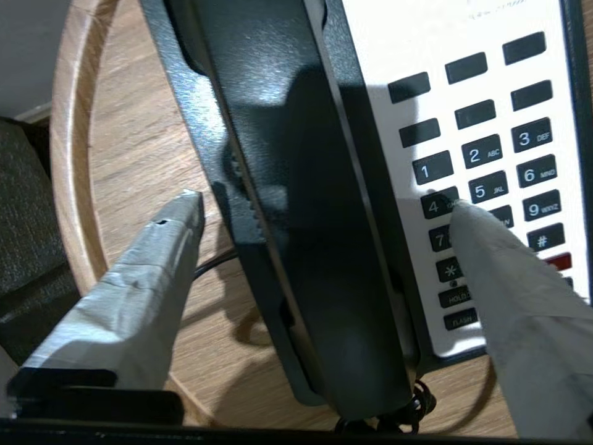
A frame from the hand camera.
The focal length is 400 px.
(1) What depth would a depth sensor at the camera report for the long matte black handset at x=290, y=185, in millimeters?
Solution: 128
(2) I'm checking: the spot at x=155, y=164 further than 500 millimetres from the camera? True or false?
Solution: False
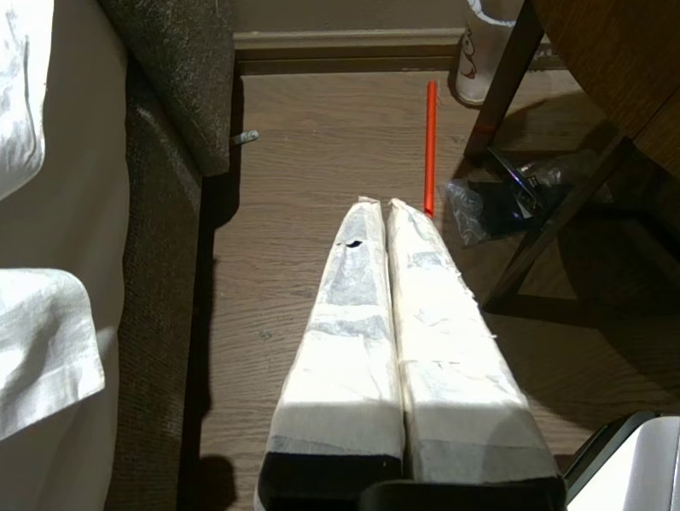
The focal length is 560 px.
(3) What depth would a depth sensor at the camera report for the cup at x=491, y=25, in millimeters?
Solution: 676
(4) I'm checking: the red stick at x=431, y=143 further than 1500 millimetres from the camera? True or false?
Solution: False
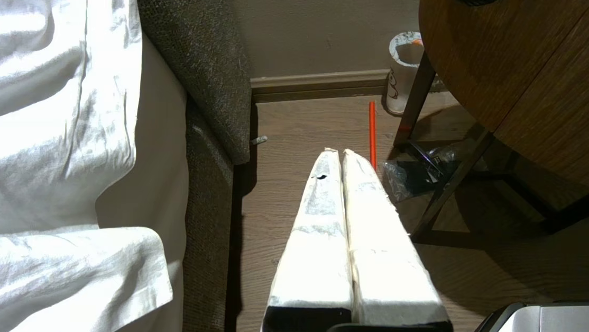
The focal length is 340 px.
(5) What depth would a depth sensor at the camera report for the spot at x=45, y=32, in millimeters?
Solution: 235
(6) I'm checking: the paper cup at x=405, y=70 further than 1000 millimetres from the camera? True or false?
Solution: False
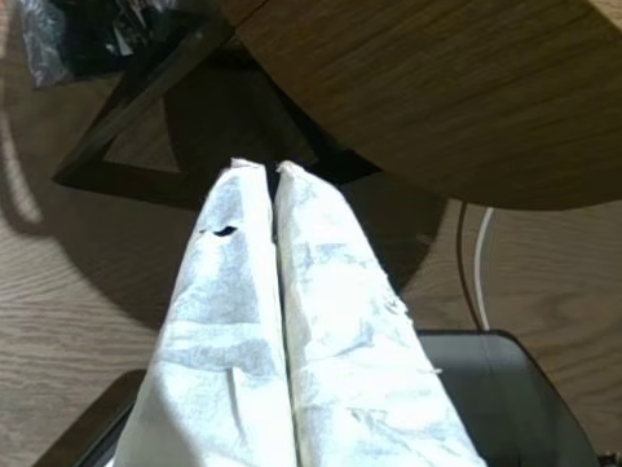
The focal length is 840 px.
(7) What depth would a depth sensor at the camera report for the spot at x=507, y=115, in millimeters?
Solution: 329
(8) I'm checking: the spot at x=537, y=316 further than 500 millimetres from the camera? True or false?
Solution: True
